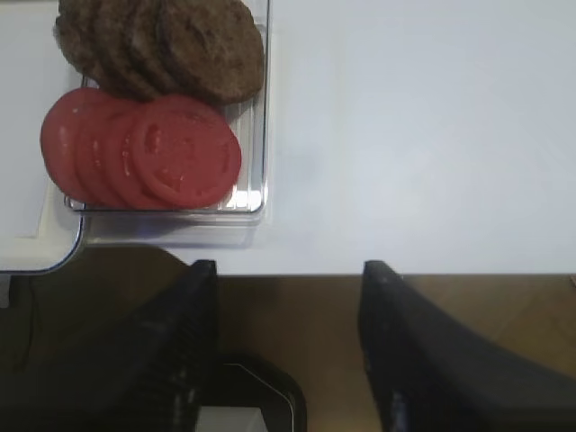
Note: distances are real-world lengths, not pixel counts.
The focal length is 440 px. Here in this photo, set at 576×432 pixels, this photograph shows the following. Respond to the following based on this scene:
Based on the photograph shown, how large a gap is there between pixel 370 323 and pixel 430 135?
0.273m

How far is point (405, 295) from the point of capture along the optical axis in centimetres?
9.5

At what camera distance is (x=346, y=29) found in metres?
0.376

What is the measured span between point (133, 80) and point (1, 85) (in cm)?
14.2

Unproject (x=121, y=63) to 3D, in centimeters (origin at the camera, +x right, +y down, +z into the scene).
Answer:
(-11.7, -9.6, 30.6)

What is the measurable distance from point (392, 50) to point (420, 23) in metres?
0.035

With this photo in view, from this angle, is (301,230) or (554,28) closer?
(301,230)

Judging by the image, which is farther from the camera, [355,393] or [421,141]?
[355,393]

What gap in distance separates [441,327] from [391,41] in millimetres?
335

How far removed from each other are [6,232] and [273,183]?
8.07 inches

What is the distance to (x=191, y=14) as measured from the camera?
0.316 metres

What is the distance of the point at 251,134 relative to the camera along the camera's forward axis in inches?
13.97

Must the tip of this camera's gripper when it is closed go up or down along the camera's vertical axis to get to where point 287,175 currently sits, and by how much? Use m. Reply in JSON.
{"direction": "up", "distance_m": 0.046}

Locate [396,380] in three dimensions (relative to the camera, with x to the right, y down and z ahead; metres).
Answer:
(0.021, 0.035, 0.087)

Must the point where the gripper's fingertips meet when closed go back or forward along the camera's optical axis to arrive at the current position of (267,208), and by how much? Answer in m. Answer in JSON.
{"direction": "forward", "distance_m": 0.217}

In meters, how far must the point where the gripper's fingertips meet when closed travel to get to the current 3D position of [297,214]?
0.216

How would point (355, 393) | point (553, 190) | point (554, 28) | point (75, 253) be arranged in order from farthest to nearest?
point (355, 393) > point (554, 28) > point (553, 190) > point (75, 253)

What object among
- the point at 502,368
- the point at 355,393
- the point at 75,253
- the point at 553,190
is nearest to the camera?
the point at 502,368

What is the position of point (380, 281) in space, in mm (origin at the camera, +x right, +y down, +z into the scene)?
(21, 18, 102)

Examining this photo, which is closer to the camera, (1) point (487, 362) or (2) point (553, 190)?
(1) point (487, 362)

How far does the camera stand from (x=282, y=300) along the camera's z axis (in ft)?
3.488

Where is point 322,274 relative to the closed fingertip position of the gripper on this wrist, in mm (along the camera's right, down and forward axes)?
(24, 29, 204)

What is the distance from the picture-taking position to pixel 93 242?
334mm

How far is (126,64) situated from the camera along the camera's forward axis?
1.012 ft

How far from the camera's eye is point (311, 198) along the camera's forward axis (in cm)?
34.0

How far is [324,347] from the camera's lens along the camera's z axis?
104.8cm

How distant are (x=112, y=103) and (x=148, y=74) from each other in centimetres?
3.2
